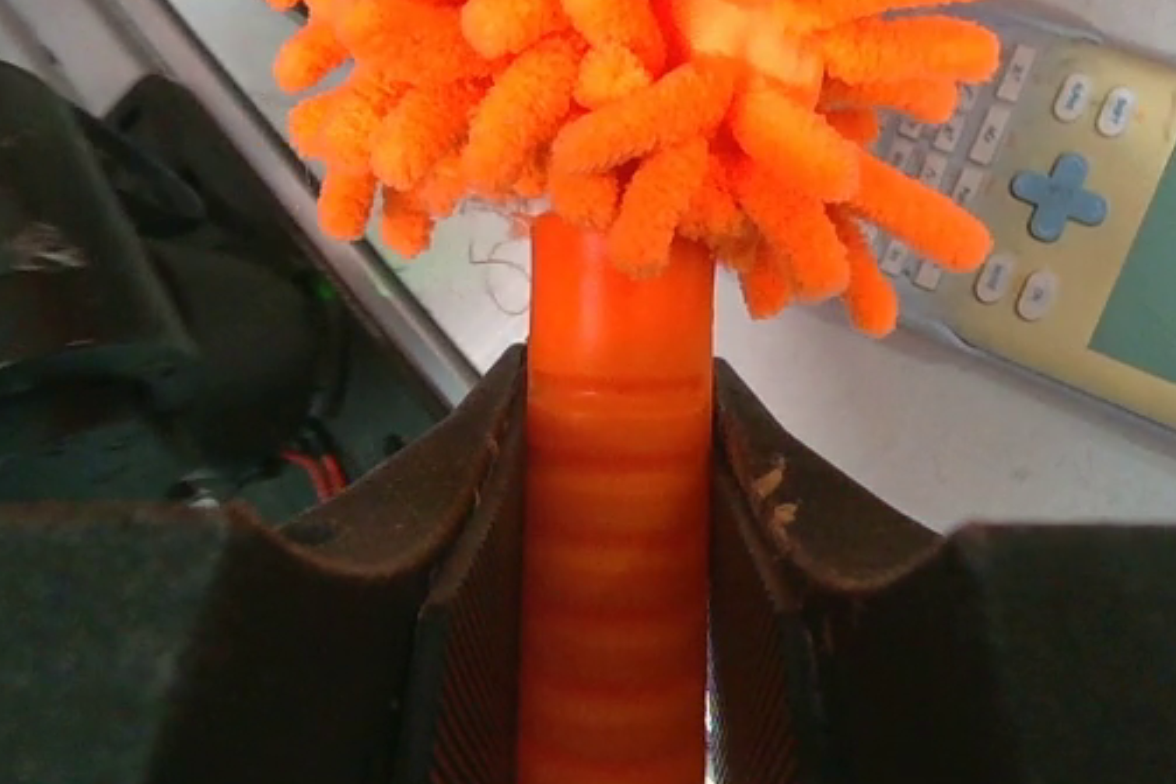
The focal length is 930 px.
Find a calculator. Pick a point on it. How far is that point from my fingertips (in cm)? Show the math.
Where the fingertips would meet: at (622, 372), depth ≈ 14.9 cm
Calculator: at (1172, 208), depth ≈ 20.9 cm
Forward = object depth − fingertip depth = 20.9 − 14.9 = 6.0 cm
Right of the fingertips ≈ 12.4 cm
Down from the fingertips ≈ -3.0 cm
Straight-line distance = √(forward² + right² + down²) = √(6.0² + 12.4² + (-3.0)²) = 14.1 cm
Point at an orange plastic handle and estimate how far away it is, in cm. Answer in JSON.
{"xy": [621, 346], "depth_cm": 10.9}
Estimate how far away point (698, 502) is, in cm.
11.1
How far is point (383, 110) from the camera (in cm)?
10.2
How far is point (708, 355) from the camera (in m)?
0.12
